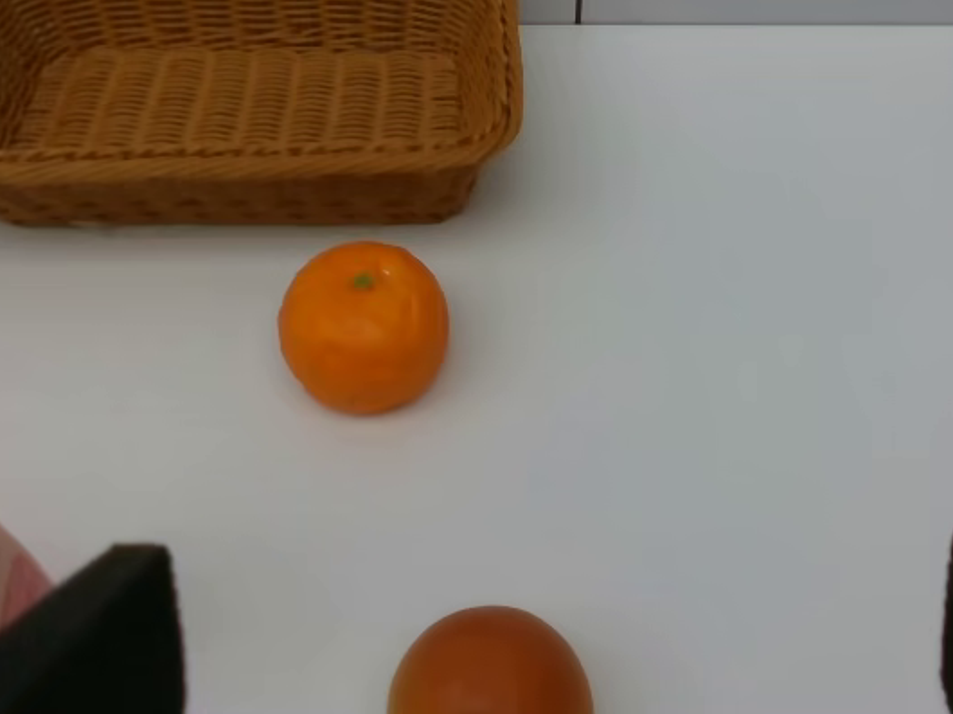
Measured from the fingertips in the gripper frame, the mango lies 0.9 centimetres left, 15.2 centimetres down and 15.9 centimetres forward.
